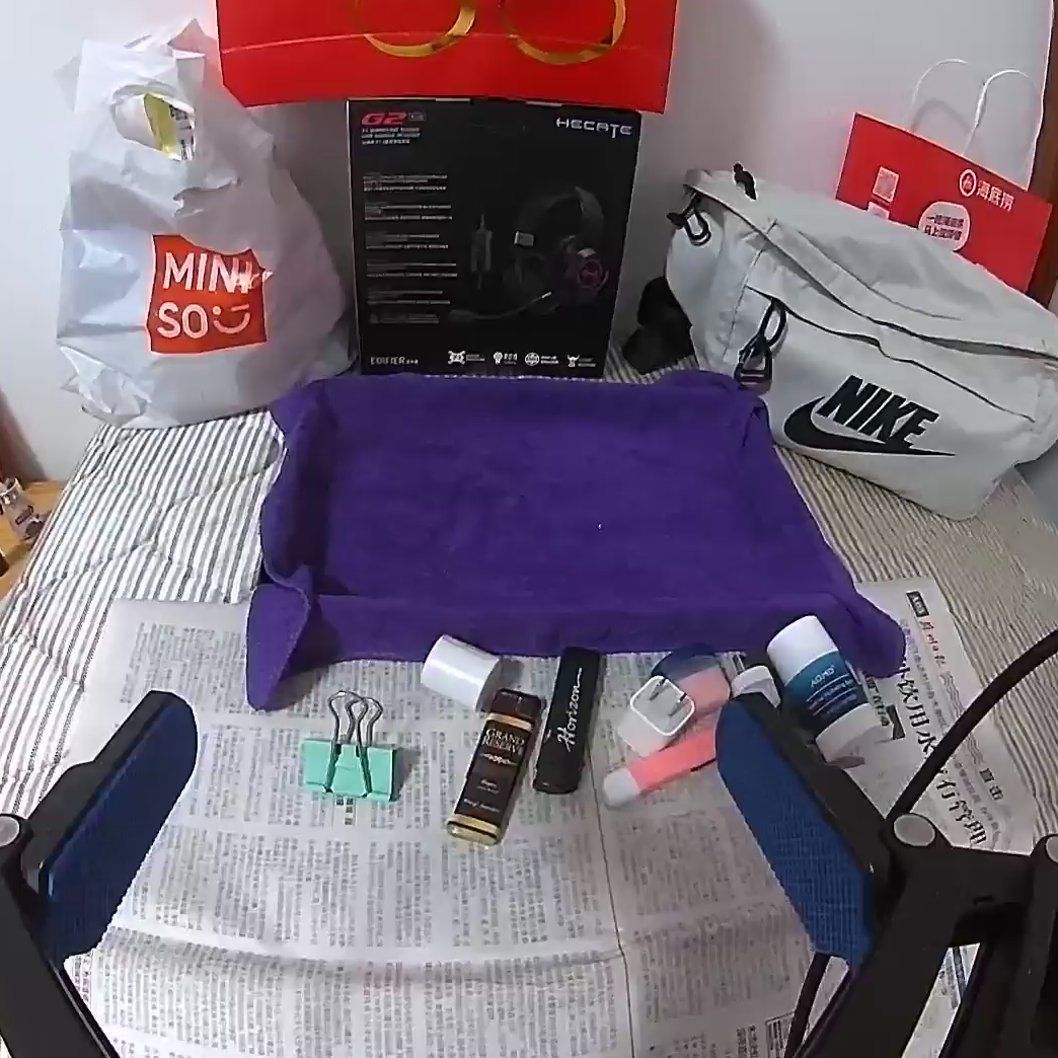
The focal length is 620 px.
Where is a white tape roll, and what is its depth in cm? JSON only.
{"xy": [459, 673], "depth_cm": 28.8}
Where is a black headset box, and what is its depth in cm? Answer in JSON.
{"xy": [487, 211], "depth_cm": 41.6}
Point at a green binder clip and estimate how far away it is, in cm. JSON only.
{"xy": [347, 764], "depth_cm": 27.2}
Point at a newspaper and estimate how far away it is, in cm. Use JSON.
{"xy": [302, 961], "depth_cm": 20.6}
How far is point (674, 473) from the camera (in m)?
0.425
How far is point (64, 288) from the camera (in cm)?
37.5
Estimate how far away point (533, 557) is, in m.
0.367
